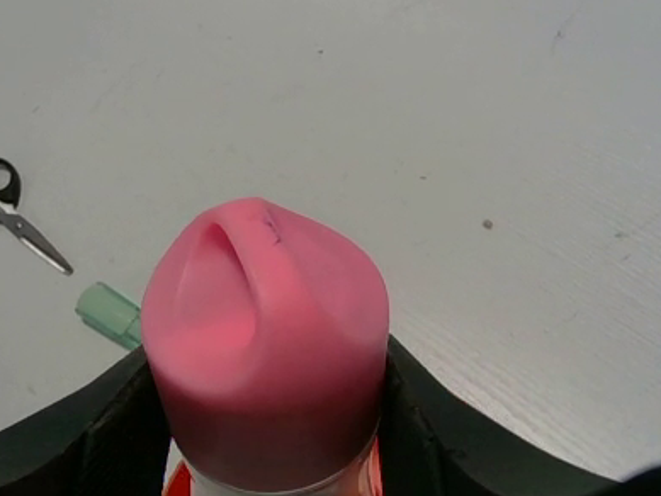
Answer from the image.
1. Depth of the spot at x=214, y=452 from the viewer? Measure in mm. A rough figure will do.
113
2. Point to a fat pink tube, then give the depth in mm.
x=265, y=350, 104 millimetres
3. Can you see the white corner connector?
No
